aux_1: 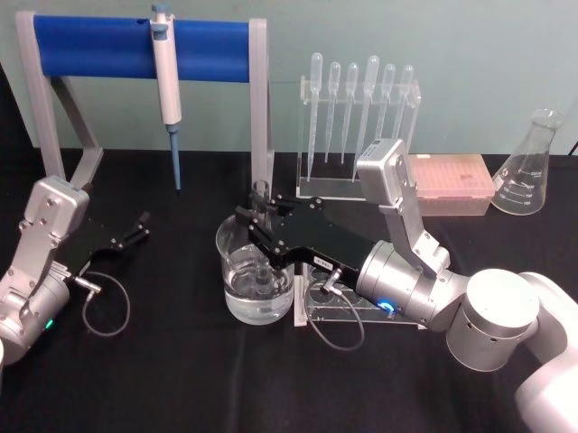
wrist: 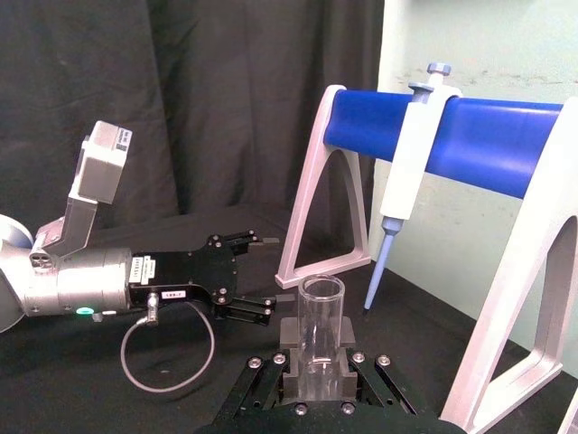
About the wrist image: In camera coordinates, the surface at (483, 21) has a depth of 63.5 centimetres.
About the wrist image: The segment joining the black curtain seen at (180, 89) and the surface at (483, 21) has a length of 57.1 centimetres.
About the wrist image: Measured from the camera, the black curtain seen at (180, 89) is 68.7 centimetres away.
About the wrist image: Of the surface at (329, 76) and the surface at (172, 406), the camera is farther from the surface at (329, 76).
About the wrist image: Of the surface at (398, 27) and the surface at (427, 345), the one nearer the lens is the surface at (427, 345).
